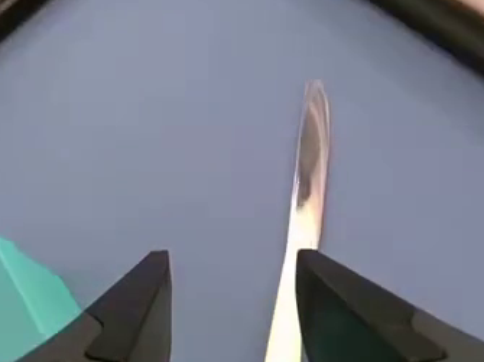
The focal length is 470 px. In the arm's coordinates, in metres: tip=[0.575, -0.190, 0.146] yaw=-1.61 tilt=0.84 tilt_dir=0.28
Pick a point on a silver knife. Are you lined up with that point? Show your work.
Silver knife: pixel (282, 361)
Where the gripper would land if lowered straight down: (300, 352)
Offset right in the picture ≈ -0.008 m
Offset up in the picture ≈ -0.005 m
Picture right, in the arm's axes = (cos(yaw), sin(yaw)) = (cos(-1.61), sin(-1.61)) = (-0.039, -0.999)
Picture up, in the arm's axes = (-sin(yaw), cos(yaw)) = (0.999, -0.039)
Move = offset right × picture right + offset up × picture up = -0.008 × (-0.039, -0.999) + (-0.005) × (0.999, -0.039) = (-0.005, 0.008) m
New position = tip + move = (0.575, -0.190) + (-0.005, 0.008) = (0.570, -0.182) m
Length of the move = √((-0.005)² + 0.008²) = 0.009 m
Lined up (within 0.02 m)? 0.009 < 0.02, so yes
